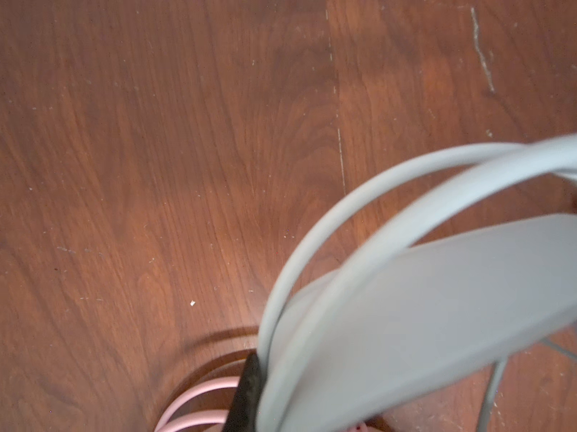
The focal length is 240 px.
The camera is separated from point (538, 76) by 7.2 inches.
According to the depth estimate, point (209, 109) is 6.4 inches from the camera.
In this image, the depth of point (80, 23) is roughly 5.9 inches.
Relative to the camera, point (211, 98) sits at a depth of 6.3 inches.
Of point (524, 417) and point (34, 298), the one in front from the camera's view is point (34, 298).
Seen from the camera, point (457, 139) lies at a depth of 7.1 inches.
